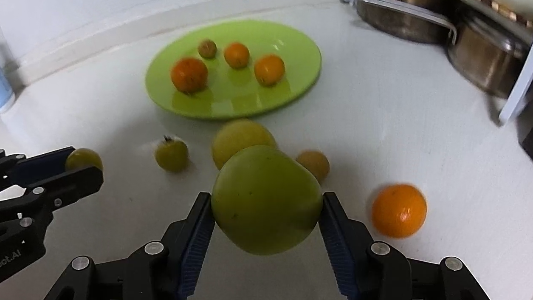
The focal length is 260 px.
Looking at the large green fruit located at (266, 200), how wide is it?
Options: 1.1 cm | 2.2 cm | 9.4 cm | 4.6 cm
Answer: 4.6 cm
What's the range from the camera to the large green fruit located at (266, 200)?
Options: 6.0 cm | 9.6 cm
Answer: 9.6 cm
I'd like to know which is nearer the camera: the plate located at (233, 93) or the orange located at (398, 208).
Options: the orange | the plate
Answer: the orange
